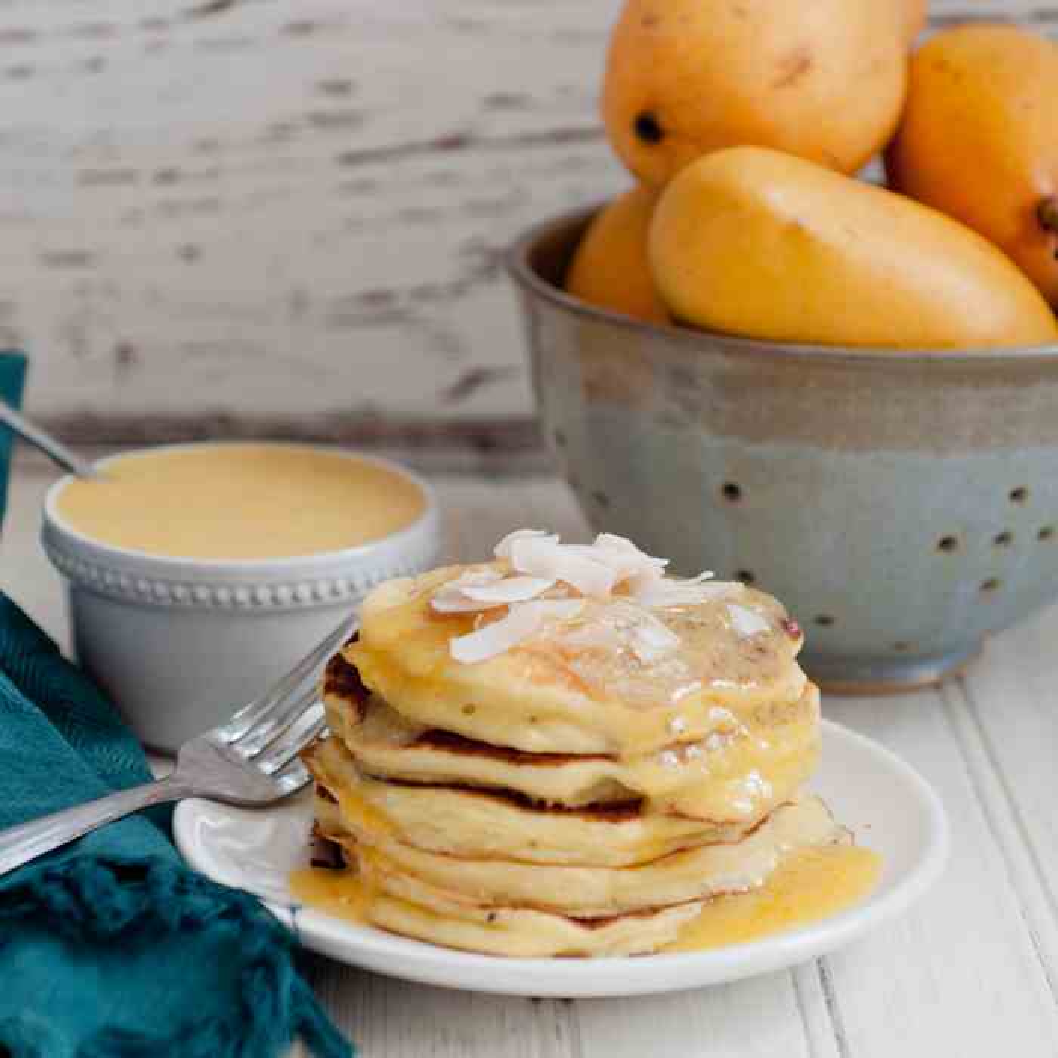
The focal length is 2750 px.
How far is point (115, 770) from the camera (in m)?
0.675
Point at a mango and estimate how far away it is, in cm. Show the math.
Location: (618, 260)
Edges: (617, 312), (620, 195)
Span in the image = √((620 - 617)² + (312 - 195)²) = 117 px
Real span ≈ 3.3 cm
Distance = focal length × real span / span in the image = 2750 × 3.3 / 117 = 77.6 cm
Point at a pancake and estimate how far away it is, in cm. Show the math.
Location: (573, 757)
Edges: (310, 748), (809, 776)
Span in the image = √((809 - 310)² + (776 - 748)²) = 500 px
Real span ≈ 10.5 cm
Distance = focal length × real span / span in the image = 2750 × 10.5 / 500 = 57.8 cm
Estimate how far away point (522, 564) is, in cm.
60.9
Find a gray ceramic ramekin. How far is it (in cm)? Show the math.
Location: (212, 615)
Edges: (76, 646), (436, 561)
Span in the image = √((436 - 76)² + (646 - 561)²) = 370 px
Real span ≈ 9.6 cm
Distance = focal length × real span / span in the image = 2750 × 9.6 / 370 = 71.4 cm
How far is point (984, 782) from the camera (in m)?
0.724
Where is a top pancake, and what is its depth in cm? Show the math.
Location: (579, 670)
Edges: (343, 652), (801, 679)
Span in the image = √((801 - 343)² + (679 - 652)²) = 459 px
Real span ≈ 9.7 cm
Distance = focal length × real span / span in the image = 2750 × 9.7 / 459 = 58.1 cm
